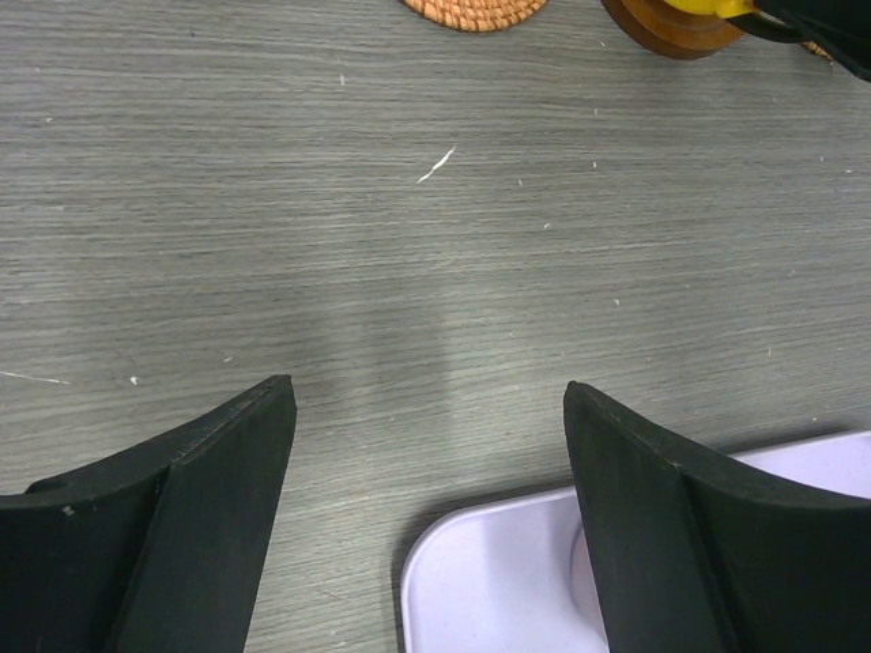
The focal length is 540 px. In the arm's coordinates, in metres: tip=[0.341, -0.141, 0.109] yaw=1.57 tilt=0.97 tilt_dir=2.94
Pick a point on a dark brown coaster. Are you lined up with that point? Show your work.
Dark brown coaster: at (666, 30)
Where the gripper would land if it went straight down: (372, 379)
Error right in the picture: about 0.144 m
Error up in the picture: about 0.177 m
Picture right, in the arm's axes = (cos(yaw), sin(yaw)) = (cos(1.57), sin(1.57)) = (0.001, 1.000)
Picture up, in the arm's axes = (-sin(yaw), cos(yaw)) = (-1.000, 0.001)
Move = error right * picture right + error up * picture up = 0.144 * (0.001, 1.000) + 0.177 * (-1.000, 0.001) = (-0.177, 0.144) m
Goal = tip + move = (0.341, -0.141) + (-0.177, 0.144) = (0.164, 0.003) m
Distance to move = sqrt((-0.177)^2 + 0.144^2) = 0.228 m
Lined up (within 0.02 m)? 0.228 >= 0.02, so no
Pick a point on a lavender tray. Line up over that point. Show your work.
Lavender tray: at (543, 585)
Where the gripper would land if it went straight down: (372, 379)
Error right in the picture: about 0.084 m
Error up in the picture: about -0.100 m
Picture right, in the arm's axes = (cos(yaw), sin(yaw)) = (cos(1.57), sin(1.57)) = (0.001, 1.000)
Picture up, in the arm's axes = (-sin(yaw), cos(yaw)) = (-1.000, 0.001)
Move = error right * picture right + error up * picture up = 0.084 * (0.001, 1.000) + (-0.100) * (-1.000, 0.001) = (0.100, 0.084) m
Goal = tip + move = (0.341, -0.141) + (0.100, 0.084) = (0.441, -0.057) m
Distance to move = sqrt(0.100^2 + 0.084^2) = 0.131 m
Lined up before the move (within 0.02 m)? 0.131 >= 0.02, so no
